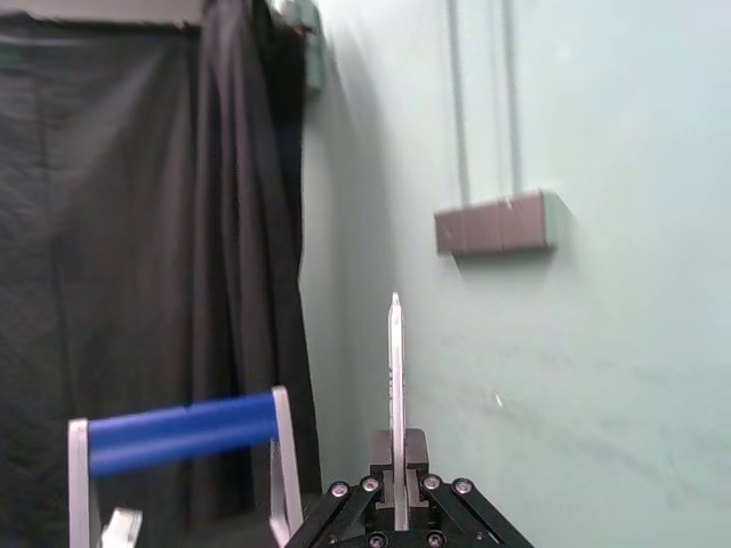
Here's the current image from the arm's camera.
1. Judging by depth only, is point (170, 236) nearer to the viewer than point (578, 284)? Reply YES or NO.
NO
2. Measure the straight-line distance from point (170, 236) to point (91, 289). In m, please.
0.25 meters
3. depth check: point (420, 207) vs point (91, 289), which is farther
point (91, 289)
4. Roughly how far is point (18, 172) from point (420, 207) in the actual scene in m?
1.06 meters
